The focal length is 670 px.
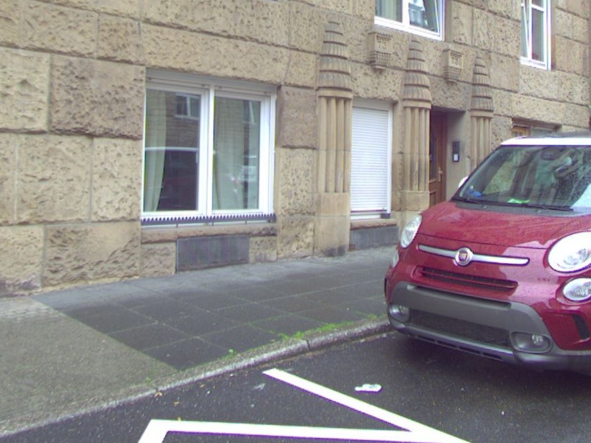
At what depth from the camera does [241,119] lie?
33.7 feet

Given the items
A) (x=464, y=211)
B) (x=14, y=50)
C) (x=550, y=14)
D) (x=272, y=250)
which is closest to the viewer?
(x=464, y=211)

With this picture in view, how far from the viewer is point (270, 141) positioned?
28.0ft

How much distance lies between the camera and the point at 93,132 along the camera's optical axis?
21.7 ft

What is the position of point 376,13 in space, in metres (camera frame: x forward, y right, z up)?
(10.25, 1.26, 3.13)

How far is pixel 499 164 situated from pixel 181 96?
4.91 metres

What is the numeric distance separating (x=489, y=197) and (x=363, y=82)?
424 centimetres

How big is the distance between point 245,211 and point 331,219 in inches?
49.2

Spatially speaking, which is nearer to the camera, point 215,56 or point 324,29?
point 215,56

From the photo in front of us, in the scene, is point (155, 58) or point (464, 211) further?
point (155, 58)

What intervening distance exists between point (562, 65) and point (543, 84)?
0.83 m

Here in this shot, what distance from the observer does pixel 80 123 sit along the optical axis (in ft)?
21.3

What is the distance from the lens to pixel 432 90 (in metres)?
10.3

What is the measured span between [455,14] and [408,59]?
62.0 inches

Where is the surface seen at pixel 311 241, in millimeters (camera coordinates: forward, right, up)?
(8894, 203, -247)

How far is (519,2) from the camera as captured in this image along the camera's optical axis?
1243cm

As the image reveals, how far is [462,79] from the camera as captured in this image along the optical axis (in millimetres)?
11258

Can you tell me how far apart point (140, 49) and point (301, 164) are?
2.70 m

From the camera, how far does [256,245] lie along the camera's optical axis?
826 cm

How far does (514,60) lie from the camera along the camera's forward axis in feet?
40.6

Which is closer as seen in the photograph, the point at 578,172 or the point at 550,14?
the point at 578,172

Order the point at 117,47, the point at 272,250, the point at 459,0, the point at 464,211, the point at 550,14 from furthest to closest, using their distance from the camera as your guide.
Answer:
1. the point at 550,14
2. the point at 459,0
3. the point at 272,250
4. the point at 117,47
5. the point at 464,211

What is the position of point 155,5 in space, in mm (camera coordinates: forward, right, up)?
(6995, -1525, 2261)
